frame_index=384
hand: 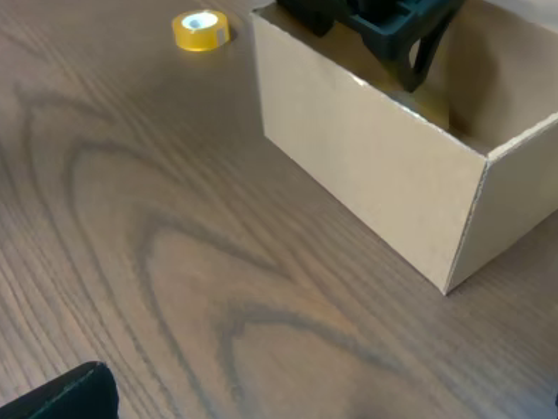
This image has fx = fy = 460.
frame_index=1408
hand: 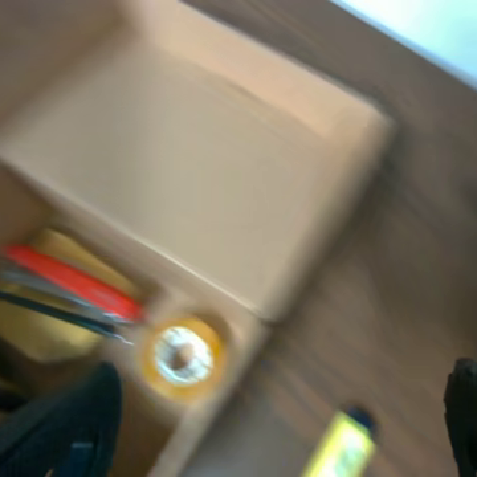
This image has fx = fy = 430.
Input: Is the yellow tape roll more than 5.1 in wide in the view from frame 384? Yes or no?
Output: no
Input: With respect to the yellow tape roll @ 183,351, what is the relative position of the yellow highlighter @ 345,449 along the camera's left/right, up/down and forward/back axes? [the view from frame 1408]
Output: right by 4.5 in, down by 2.5 in and back by 0.6 in
